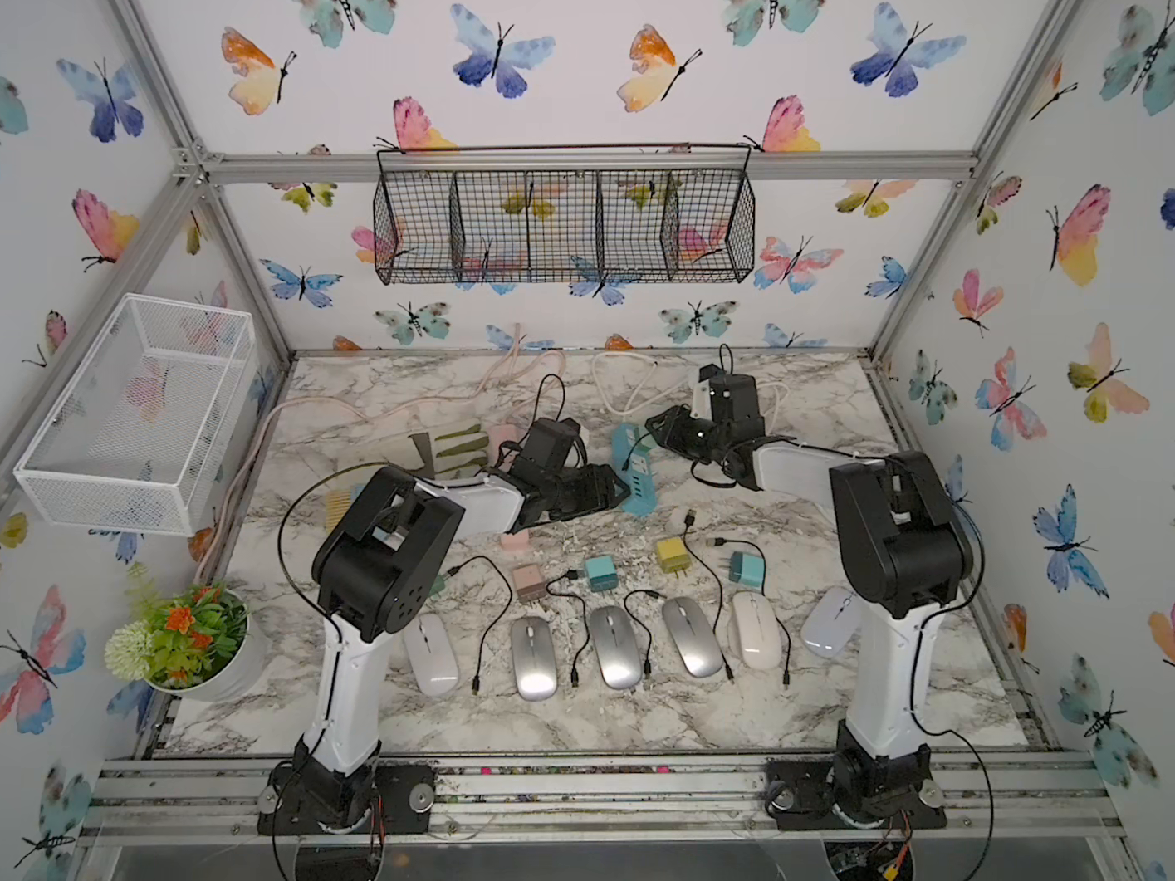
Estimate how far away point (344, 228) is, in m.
1.06
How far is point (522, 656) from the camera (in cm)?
85.7
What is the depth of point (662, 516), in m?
1.01
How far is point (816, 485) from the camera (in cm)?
65.7
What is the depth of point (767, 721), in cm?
81.7
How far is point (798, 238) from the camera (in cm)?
108.2
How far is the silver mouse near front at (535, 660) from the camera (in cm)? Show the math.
Edges: (535, 617), (535, 703)
Actual size ≈ 11.2 cm
Apparent size = 703 - 617 = 86 px
Focal length ≈ 630 px
Distance from the camera = focal length * actual size / apparent size = 630 * 11.2 / 86 = 82.0 cm
